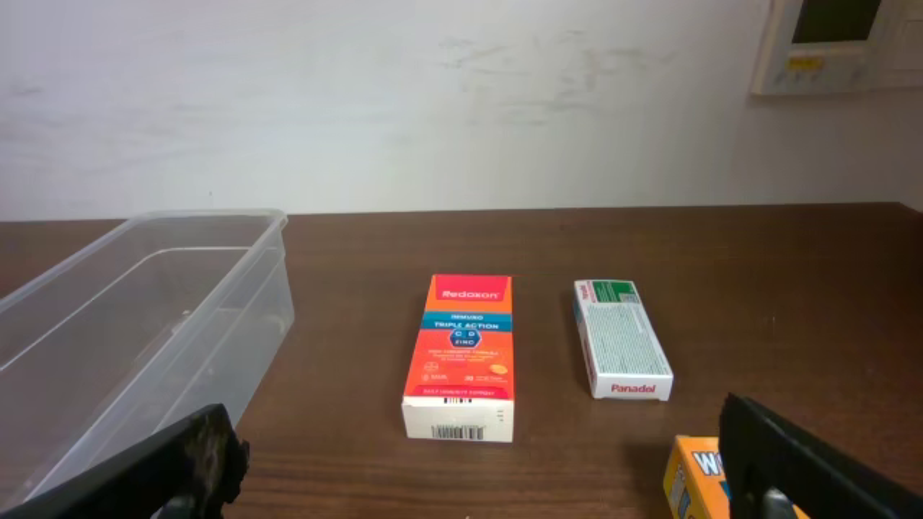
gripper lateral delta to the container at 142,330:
0.271m to the left
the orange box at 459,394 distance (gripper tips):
0.198m
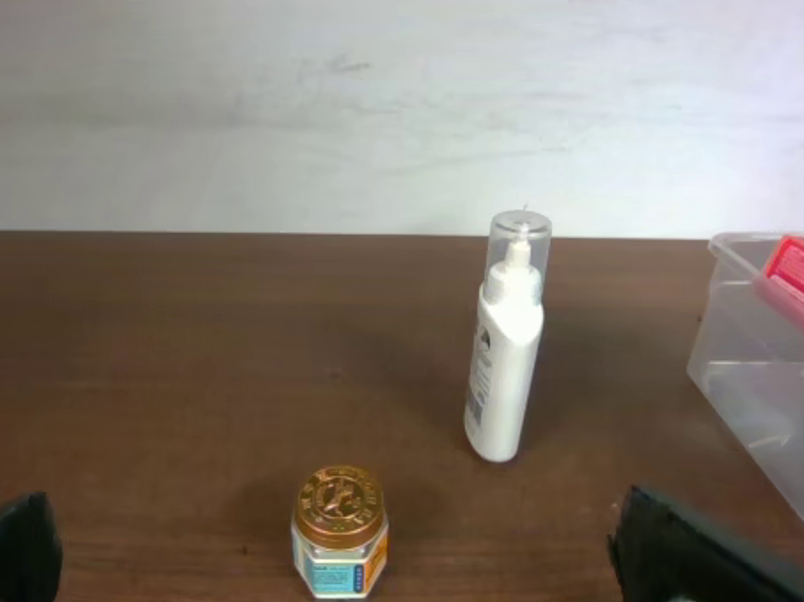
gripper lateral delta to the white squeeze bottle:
0.084m to the right
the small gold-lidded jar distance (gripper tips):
0.164m
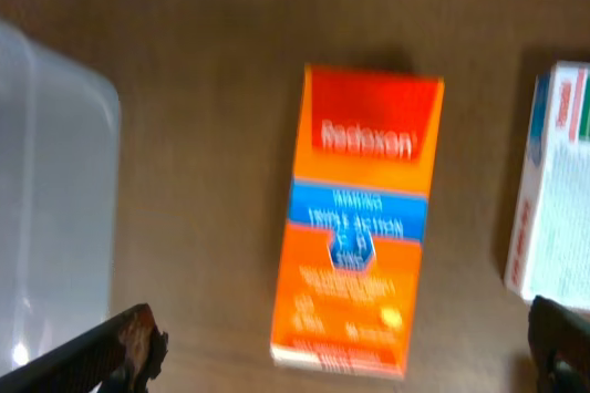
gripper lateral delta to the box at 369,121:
0.020m to the right
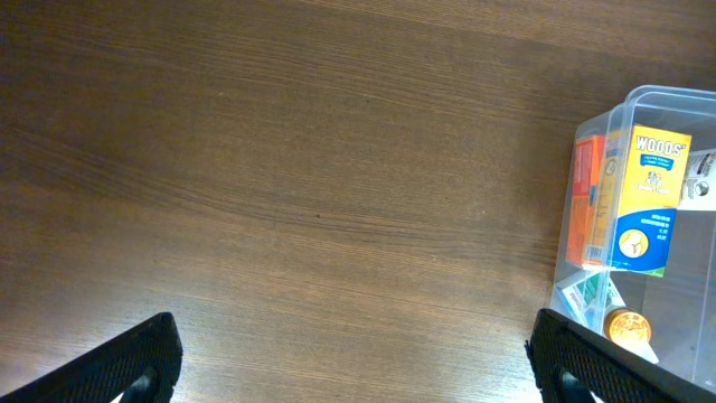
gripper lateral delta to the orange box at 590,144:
0.261m to the right
